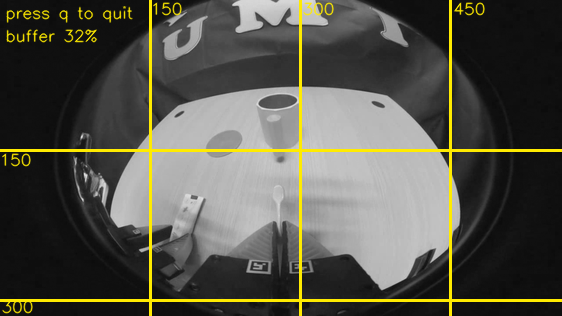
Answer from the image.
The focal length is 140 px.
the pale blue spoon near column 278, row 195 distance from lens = 15.7 centimetres.
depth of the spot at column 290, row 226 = 12.9 centimetres.
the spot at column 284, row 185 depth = 23.3 centimetres.
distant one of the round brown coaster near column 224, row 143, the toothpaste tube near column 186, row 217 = The round brown coaster.
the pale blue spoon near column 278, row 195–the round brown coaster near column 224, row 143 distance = 22.9 centimetres.
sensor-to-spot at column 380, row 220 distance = 16.9 centimetres.
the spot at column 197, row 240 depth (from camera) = 17.1 centimetres.
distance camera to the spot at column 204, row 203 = 21.8 centimetres.
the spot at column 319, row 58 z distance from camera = 38.0 centimetres.
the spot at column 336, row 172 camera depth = 24.0 centimetres.
